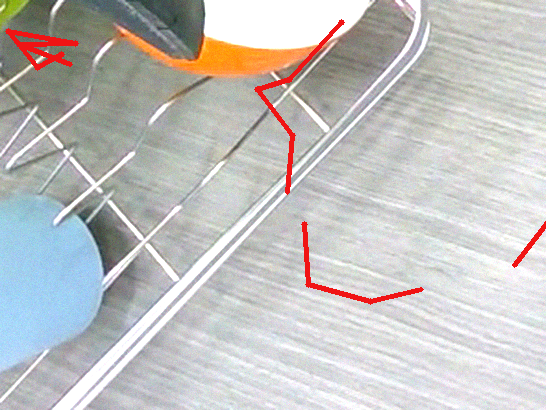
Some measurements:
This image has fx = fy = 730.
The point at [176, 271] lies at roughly 39.4 cm from the camera.
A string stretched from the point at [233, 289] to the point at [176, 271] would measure 3.3 cm.
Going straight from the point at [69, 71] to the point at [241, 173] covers 11.1 cm.
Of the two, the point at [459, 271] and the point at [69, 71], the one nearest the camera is the point at [459, 271].
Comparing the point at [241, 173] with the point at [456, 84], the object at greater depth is the point at [241, 173].
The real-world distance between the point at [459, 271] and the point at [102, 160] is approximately 19.6 cm.
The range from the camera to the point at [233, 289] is 38.4 cm.
